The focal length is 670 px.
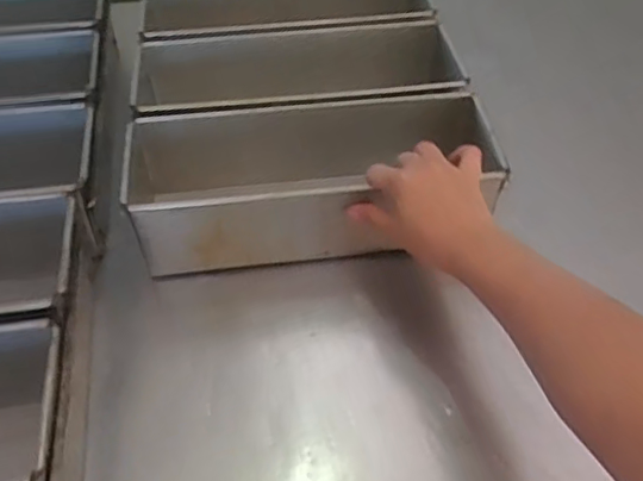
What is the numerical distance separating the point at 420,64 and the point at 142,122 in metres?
0.303

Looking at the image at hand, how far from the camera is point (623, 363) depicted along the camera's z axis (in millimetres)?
328

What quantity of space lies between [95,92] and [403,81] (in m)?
0.317

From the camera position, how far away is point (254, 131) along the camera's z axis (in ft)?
2.055

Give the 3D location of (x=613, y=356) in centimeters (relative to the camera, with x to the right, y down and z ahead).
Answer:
(14.6, 5.8, 33.4)

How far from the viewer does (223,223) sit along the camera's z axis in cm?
54.6

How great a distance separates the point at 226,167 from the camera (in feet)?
2.090

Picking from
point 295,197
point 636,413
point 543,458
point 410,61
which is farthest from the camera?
point 410,61

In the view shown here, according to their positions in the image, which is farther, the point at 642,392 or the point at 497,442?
the point at 497,442

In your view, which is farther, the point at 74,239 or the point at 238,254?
the point at 238,254

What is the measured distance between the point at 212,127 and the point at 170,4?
24.2 cm

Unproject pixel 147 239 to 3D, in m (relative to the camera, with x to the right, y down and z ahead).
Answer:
(-0.141, 0.000, 0.539)

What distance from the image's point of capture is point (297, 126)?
0.633 m

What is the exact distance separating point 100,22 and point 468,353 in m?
0.506

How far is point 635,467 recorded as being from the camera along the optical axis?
12.02 inches

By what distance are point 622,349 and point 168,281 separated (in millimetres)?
385

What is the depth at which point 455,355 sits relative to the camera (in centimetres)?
57.2

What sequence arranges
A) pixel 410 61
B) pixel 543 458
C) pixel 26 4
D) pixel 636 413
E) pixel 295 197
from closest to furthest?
pixel 636 413 < pixel 543 458 < pixel 295 197 < pixel 410 61 < pixel 26 4

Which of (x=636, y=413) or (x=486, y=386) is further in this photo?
(x=486, y=386)

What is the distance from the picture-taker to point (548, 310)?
0.372m

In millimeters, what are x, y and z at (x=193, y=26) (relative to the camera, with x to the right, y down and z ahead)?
(-150, -251, 784)

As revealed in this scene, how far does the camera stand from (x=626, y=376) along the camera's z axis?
32.3cm

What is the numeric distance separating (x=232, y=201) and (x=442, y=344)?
22.0 centimetres
